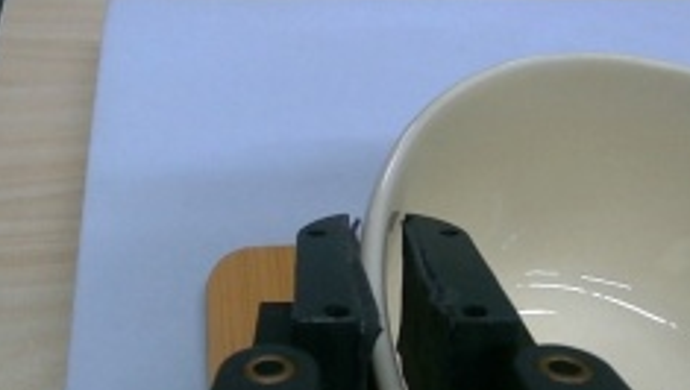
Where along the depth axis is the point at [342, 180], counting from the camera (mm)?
196 mm.
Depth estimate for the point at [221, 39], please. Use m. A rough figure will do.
0.23 m.
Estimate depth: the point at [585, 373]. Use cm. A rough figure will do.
7 cm.
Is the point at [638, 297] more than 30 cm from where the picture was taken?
Nope.
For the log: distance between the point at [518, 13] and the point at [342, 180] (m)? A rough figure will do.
0.12 m.
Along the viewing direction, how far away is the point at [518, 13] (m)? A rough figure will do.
0.27 m.
